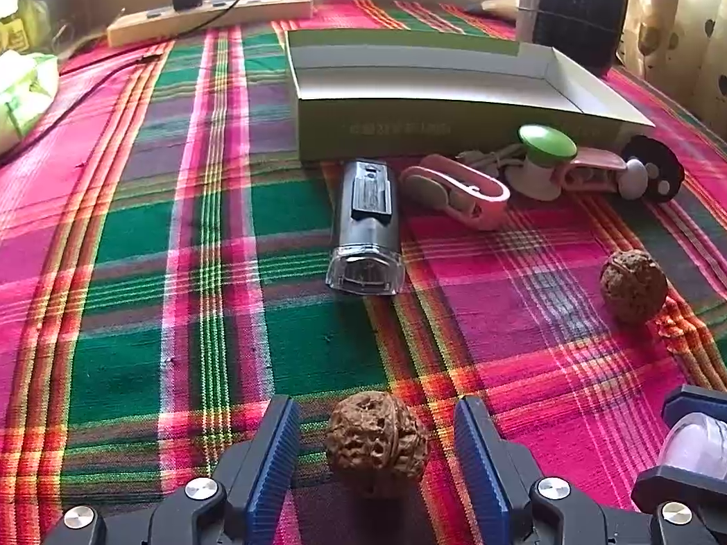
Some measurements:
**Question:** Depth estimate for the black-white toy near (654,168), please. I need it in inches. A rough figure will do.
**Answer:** Its depth is about 9 in.

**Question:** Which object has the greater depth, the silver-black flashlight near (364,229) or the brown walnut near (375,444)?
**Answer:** That's the silver-black flashlight.

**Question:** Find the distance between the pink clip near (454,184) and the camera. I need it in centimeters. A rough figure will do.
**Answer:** About 18 cm from the camera.

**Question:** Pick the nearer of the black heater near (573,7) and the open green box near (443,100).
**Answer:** Going with the open green box.

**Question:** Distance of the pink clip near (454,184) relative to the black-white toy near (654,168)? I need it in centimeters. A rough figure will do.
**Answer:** Straight line: 15 cm.

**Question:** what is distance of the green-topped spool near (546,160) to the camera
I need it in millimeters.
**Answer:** The green-topped spool near (546,160) sits about 199 mm away.

